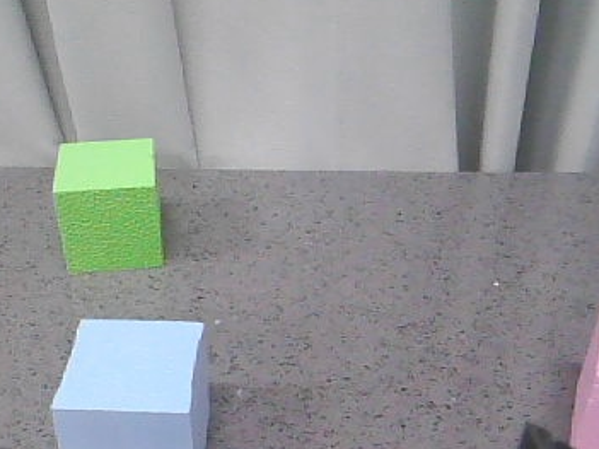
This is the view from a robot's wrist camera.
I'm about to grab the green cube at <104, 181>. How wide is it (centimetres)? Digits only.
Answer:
6.2
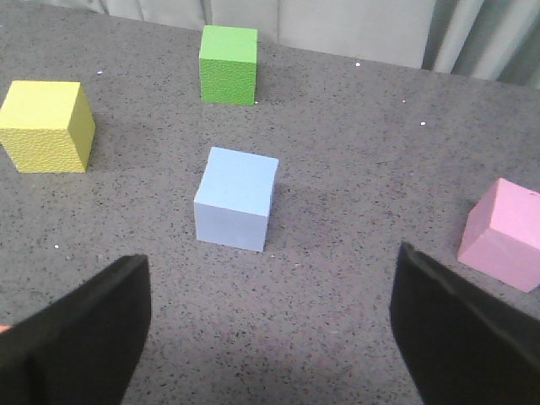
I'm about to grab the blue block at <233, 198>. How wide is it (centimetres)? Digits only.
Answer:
5.9
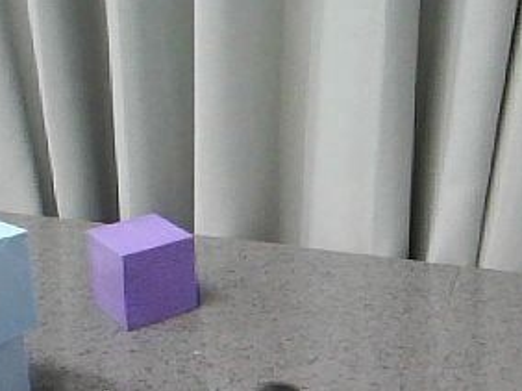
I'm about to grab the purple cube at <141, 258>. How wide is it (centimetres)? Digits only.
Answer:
7.6
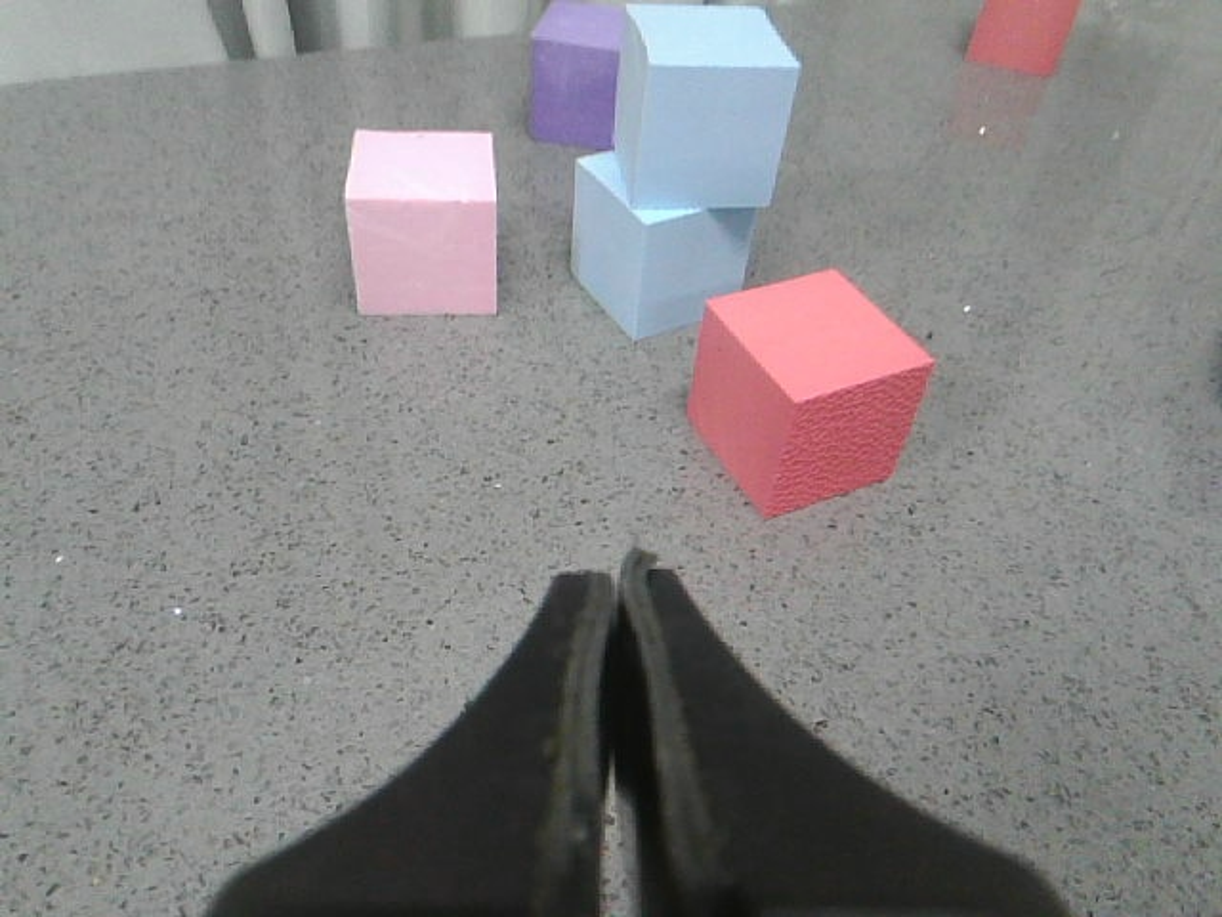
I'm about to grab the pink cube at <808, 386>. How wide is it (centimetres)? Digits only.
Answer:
9.1
